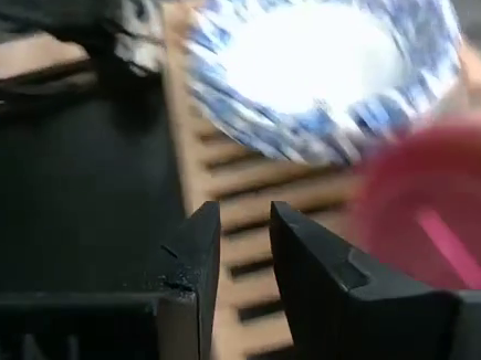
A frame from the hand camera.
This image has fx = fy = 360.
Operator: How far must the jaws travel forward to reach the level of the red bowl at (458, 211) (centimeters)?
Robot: The red bowl at (458, 211) is 8.1 centimeters ahead.
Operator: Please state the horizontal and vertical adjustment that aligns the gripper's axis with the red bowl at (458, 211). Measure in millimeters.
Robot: Go 123 millimeters right and 40 millimeters down.
